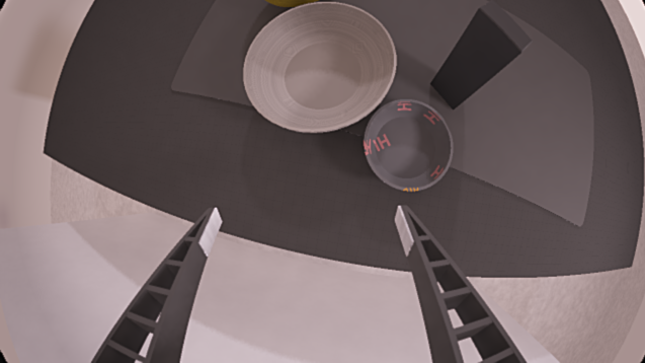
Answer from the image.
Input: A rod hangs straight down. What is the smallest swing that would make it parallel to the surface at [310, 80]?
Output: 90 degrees
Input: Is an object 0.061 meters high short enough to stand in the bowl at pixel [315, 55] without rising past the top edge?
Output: No
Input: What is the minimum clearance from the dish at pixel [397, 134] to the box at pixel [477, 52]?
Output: 0.029 meters
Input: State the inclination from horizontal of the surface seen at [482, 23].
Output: 90 degrees
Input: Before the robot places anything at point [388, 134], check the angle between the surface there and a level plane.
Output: 0 degrees
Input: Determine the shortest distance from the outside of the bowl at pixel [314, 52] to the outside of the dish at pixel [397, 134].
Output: 0.005 meters
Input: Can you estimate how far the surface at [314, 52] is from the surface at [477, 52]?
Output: 0.166 meters
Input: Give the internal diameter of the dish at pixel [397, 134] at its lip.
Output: 0.078 meters
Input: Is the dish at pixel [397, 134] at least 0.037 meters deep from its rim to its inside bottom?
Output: No
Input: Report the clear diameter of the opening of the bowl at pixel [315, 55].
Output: 0.140 meters
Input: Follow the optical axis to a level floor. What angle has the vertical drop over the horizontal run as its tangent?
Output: 81 degrees
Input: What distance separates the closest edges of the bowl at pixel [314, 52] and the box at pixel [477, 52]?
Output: 0.043 meters
